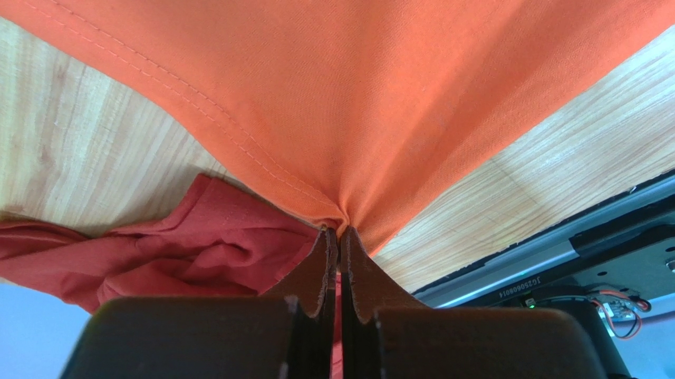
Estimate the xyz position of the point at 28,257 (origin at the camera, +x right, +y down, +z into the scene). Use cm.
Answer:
(-18.6, 3.8, 20.1)

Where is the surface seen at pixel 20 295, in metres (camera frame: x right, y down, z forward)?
(-0.254, 0.081, 0.268)

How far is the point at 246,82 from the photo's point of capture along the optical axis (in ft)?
0.443

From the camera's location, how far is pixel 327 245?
116 millimetres

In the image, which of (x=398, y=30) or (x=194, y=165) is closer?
(x=398, y=30)

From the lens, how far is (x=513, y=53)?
0.409ft

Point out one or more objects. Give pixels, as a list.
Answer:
- crumpled red t-shirt (190, 240)

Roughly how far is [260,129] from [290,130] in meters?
0.013

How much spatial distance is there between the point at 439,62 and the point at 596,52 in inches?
2.14

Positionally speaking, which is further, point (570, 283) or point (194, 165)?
point (570, 283)

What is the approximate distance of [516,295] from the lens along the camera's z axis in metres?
0.262

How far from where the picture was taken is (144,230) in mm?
183

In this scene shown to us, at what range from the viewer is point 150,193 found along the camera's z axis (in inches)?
7.23

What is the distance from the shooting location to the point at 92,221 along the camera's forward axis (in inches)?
7.94

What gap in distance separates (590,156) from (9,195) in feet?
0.997

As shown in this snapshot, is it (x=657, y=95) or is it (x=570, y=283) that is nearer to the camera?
(x=657, y=95)

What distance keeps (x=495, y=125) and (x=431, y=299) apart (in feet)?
0.616

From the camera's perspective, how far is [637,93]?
140mm
